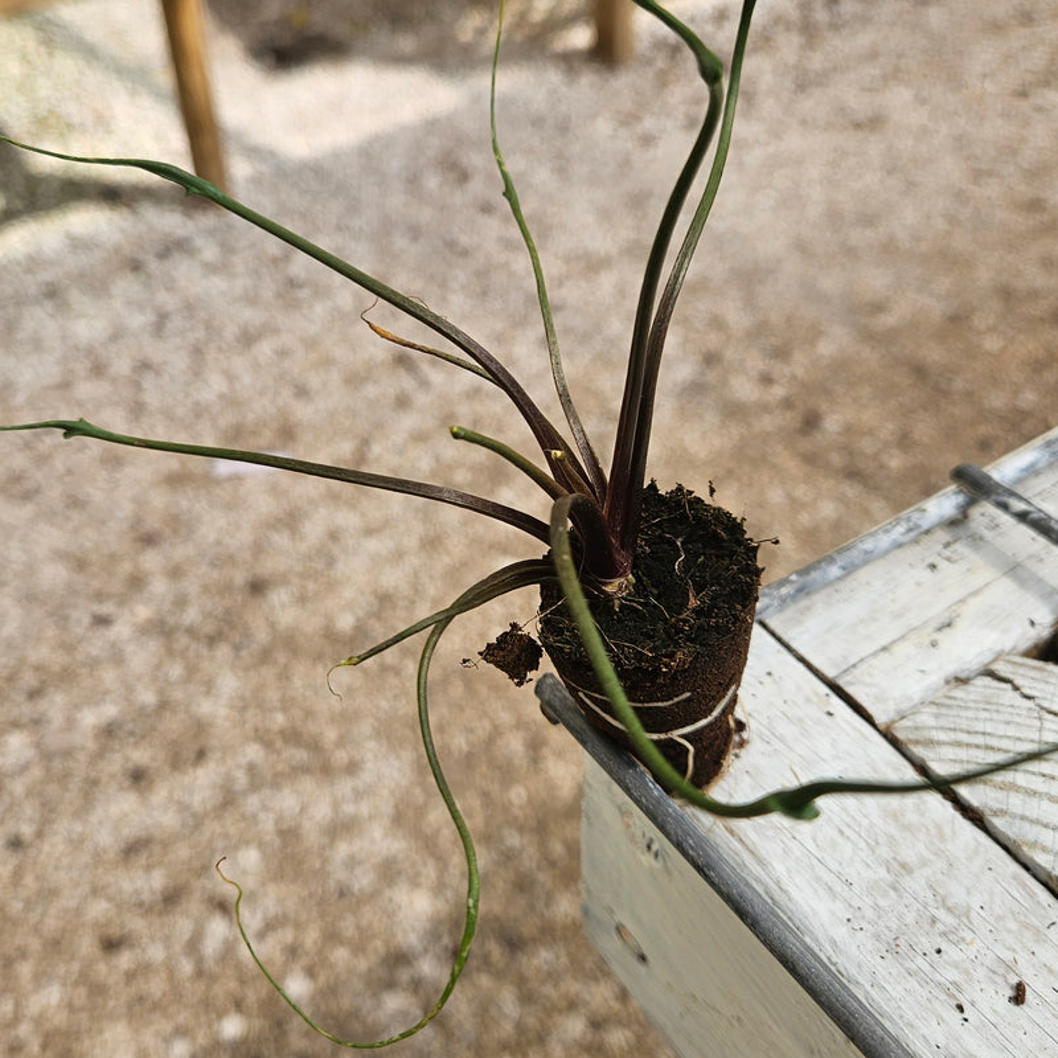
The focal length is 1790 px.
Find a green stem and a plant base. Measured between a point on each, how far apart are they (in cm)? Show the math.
Green stem: at (253, 458), depth ≈ 32.1 cm
Plant base: at (672, 631), depth ≈ 34.3 cm
Gap across the image ≈ 8.4 cm
Depth gap = 34.3 - 32.1 = 2.2 cm
Distance = sqrt(gap across the image^2 + depth gap^2) = sqrt(8.4^2 + 2.2^2) = 8.7 cm
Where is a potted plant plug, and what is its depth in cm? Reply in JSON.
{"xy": [594, 501], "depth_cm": 34.6}
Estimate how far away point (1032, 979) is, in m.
0.34
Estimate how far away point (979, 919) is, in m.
0.35
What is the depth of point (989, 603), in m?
0.42
